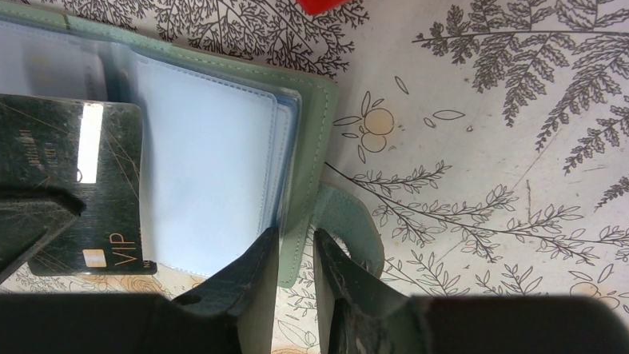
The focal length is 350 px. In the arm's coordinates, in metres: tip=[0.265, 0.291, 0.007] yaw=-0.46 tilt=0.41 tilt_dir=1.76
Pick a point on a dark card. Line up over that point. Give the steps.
Dark card: pixel (75, 177)
Going straight down, the gripper lands at: (295, 235)
Offset right in the image ≈ -0.084 m
Offset up in the image ≈ 0.028 m
Image right, in the arm's axes = (cos(yaw), sin(yaw)) = (cos(-0.46), sin(-0.46)) = (0.896, -0.444)
Image up, in the arm's axes = (-sin(yaw), cos(yaw)) = (0.444, 0.896)
Move = offset right × image right + offset up × image up = -0.084 × (0.896, -0.444) + 0.028 × (0.444, 0.896) = (-0.063, 0.062) m
New position = tip + move = (0.265, 0.291) + (-0.063, 0.062) = (0.202, 0.353) m
Distance to move = √((-0.063)² + 0.062²) = 0.088 m
Lined up before moving (within 0.02 m)? 0.088 ≥ 0.02, so no
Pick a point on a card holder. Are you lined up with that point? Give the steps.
Card holder: pixel (313, 117)
Going straight down, the gripper lands at: (295, 235)
Offset right in the image ≈ 0.007 m
Offset up in the image ≈ 0.053 m
Image right, in the arm's axes = (cos(yaw), sin(yaw)) = (cos(-0.46), sin(-0.46)) = (0.896, -0.444)
Image up, in the arm's axes = (-sin(yaw), cos(yaw)) = (0.444, 0.896)
Move = offset right × image right + offset up × image up = 0.007 × (0.896, -0.444) + 0.053 × (0.444, 0.896) = (0.030, 0.044) m
New position = tip + move = (0.265, 0.291) + (0.030, 0.044) = (0.295, 0.335) m
Distance to move = √(0.030² + 0.044²) = 0.053 m
Lined up (within 0.02 m)? 0.053 ≥ 0.02, so no
